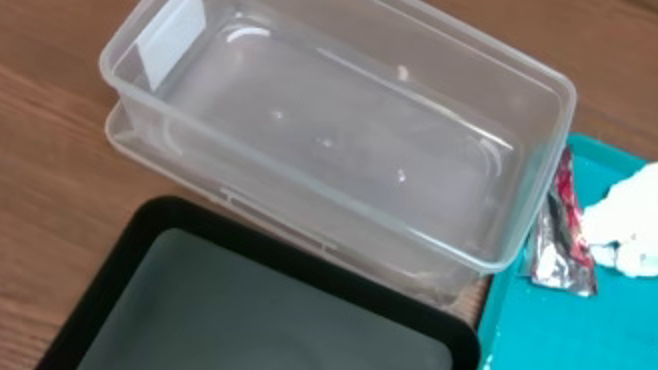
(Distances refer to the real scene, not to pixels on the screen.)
The point at <89, 173> is how far from the point at <269, 131>? Answer: 144 millimetres
What's the depth of the point at <565, 277> in this frame? Answer: 520 millimetres
Camera distance of the point at <177, 19>? Answer: 524 millimetres
Report the depth value at the point at <227, 291>. Answer: 499 millimetres
Distance of the point at <305, 99> from the lens? Answer: 581 millimetres
